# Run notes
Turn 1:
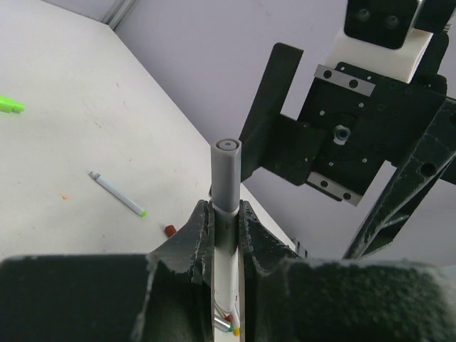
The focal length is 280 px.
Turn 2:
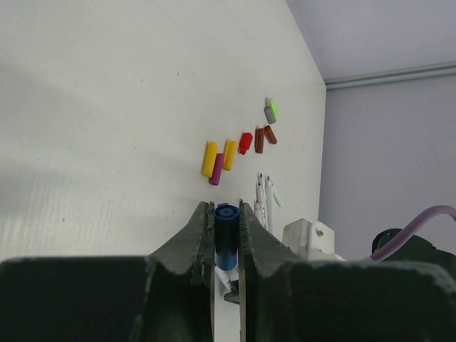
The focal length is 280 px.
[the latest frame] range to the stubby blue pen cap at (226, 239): 127 mm
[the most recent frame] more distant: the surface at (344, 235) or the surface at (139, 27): The surface at (344, 235)
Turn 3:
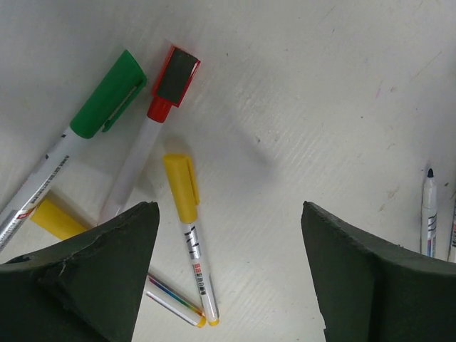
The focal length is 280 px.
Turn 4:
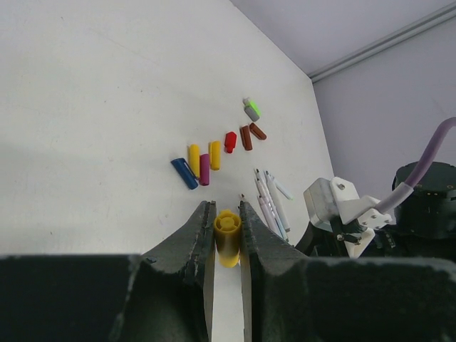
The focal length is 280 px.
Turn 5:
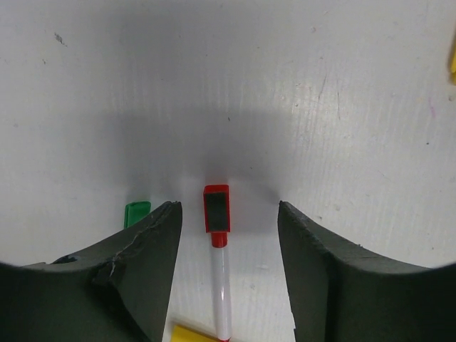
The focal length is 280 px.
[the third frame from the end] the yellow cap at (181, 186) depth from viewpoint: 153 mm
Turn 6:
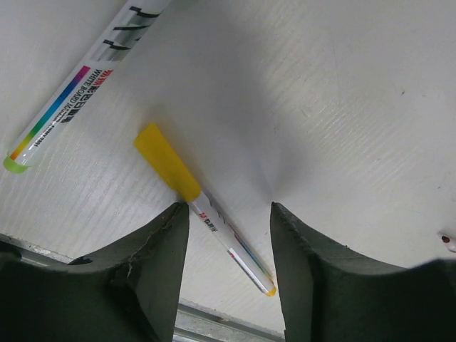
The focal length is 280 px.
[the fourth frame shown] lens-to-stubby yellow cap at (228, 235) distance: 118 mm
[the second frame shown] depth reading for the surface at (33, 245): 179 mm
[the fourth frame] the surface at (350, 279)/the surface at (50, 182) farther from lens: The surface at (50, 182)
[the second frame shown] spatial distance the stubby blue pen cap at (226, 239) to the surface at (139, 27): 216 mm
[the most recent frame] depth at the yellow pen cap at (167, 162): 130 mm
